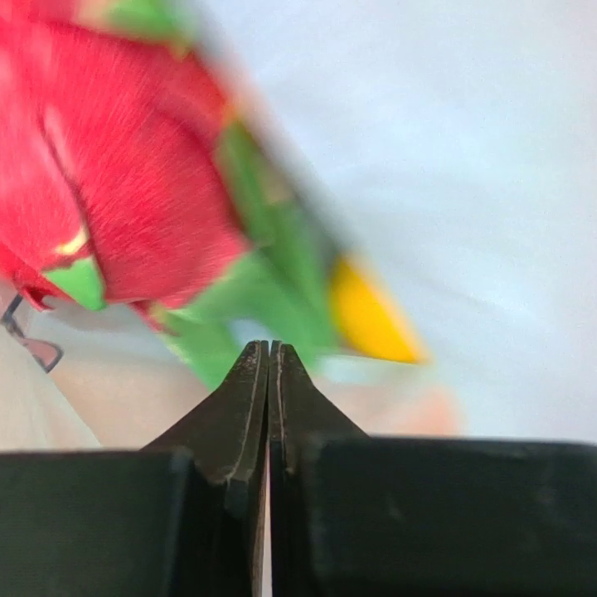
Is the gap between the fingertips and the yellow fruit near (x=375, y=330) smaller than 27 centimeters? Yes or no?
Yes.
